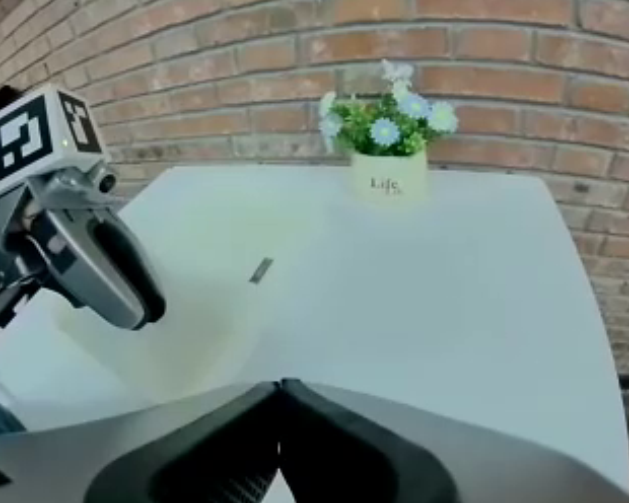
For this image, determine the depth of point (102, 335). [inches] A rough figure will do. 14 in or so.
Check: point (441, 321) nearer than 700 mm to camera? yes
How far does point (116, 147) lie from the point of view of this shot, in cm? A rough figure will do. Roughly 72 cm from the viewpoint.
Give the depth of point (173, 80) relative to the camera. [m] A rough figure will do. Point (173, 80) sits about 0.55 m away.
